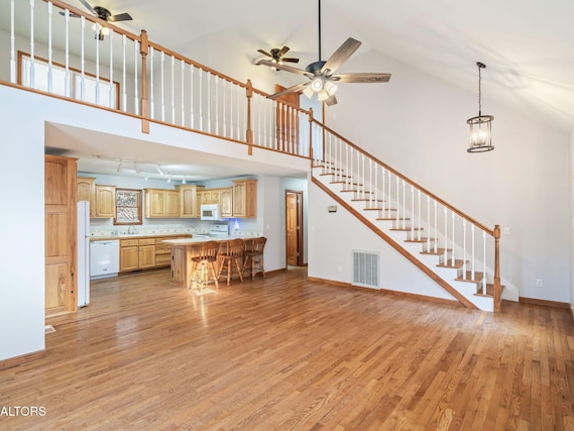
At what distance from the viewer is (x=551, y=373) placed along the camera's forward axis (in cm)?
287

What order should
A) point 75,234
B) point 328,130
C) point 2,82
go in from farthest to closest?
1. point 328,130
2. point 75,234
3. point 2,82

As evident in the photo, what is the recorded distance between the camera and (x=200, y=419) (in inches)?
84.1

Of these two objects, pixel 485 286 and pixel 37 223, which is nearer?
pixel 37 223

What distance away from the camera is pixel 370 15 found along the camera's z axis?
469cm

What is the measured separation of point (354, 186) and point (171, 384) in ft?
17.0

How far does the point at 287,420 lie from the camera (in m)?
2.15

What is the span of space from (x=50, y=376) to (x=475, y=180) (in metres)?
6.58

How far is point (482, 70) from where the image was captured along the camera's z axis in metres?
4.14

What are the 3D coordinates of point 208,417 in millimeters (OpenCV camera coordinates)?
(-565, 1441, 2162)

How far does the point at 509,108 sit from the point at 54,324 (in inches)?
301

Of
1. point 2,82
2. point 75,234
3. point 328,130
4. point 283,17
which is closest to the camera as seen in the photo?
point 2,82

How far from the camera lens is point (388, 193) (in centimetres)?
635

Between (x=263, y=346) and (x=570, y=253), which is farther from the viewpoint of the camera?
(x=570, y=253)

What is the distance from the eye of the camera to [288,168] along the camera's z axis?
6195mm

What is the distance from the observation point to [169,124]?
13.0 ft

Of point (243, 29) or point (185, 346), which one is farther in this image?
point (243, 29)

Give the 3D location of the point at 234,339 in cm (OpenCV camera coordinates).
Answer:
(-61, 144, 351)

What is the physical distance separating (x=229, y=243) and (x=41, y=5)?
5.00 metres

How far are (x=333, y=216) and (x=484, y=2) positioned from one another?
4.24 metres

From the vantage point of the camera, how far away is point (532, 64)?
10.4 feet

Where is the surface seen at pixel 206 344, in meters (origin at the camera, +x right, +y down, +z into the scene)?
(-0.90, 1.44, 3.36)

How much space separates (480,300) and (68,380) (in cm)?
530
